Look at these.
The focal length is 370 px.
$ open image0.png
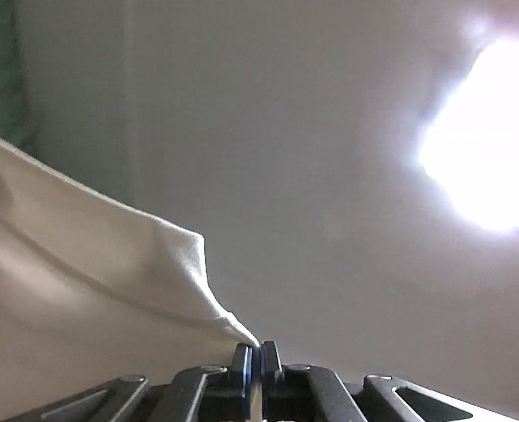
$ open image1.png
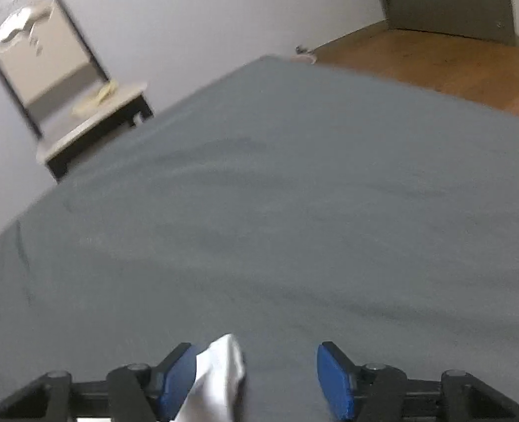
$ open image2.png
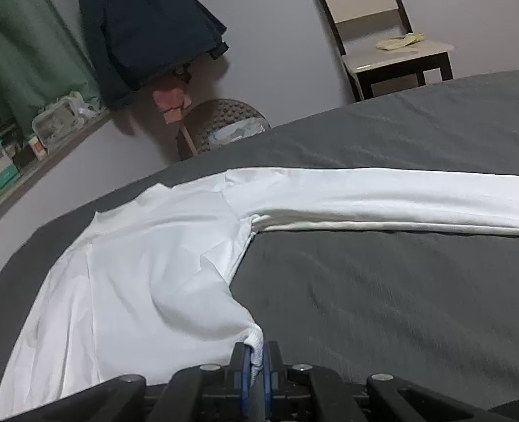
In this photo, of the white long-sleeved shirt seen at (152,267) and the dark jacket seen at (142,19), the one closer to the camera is the white long-sleeved shirt.
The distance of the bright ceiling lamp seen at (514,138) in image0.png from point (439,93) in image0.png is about 0.3 metres.
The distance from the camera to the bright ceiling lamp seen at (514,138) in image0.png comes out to 0.8 metres.
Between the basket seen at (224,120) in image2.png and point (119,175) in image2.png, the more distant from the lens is the basket seen at (224,120) in image2.png.
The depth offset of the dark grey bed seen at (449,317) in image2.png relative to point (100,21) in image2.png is -1.0 metres.
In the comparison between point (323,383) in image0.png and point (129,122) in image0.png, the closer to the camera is point (323,383) in image0.png.
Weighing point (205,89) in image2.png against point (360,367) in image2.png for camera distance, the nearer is point (360,367) in image2.png.
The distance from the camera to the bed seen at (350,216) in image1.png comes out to 0.2 metres.
